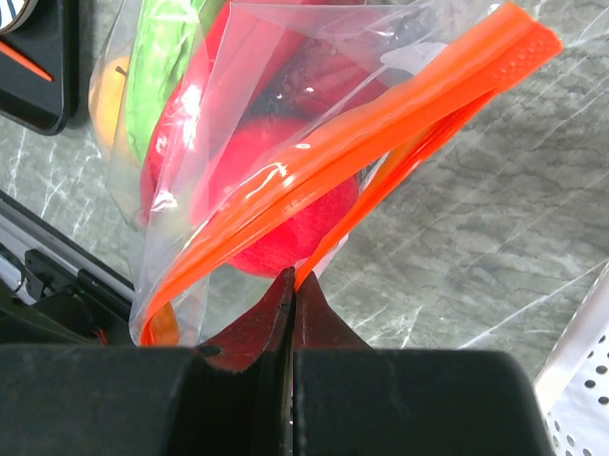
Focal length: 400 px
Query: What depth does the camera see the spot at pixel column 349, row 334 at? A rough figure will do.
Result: 3 inches
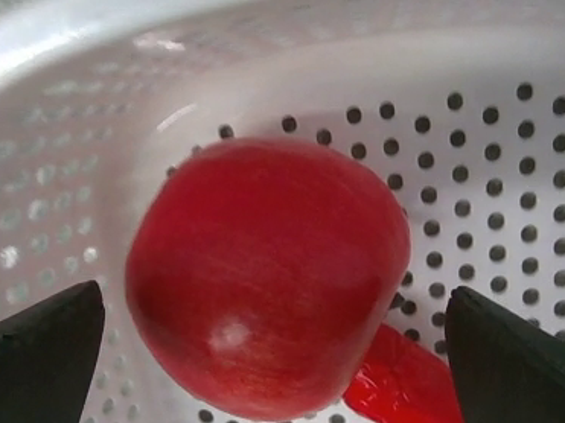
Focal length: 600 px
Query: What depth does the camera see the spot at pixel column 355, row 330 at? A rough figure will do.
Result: 6 inches
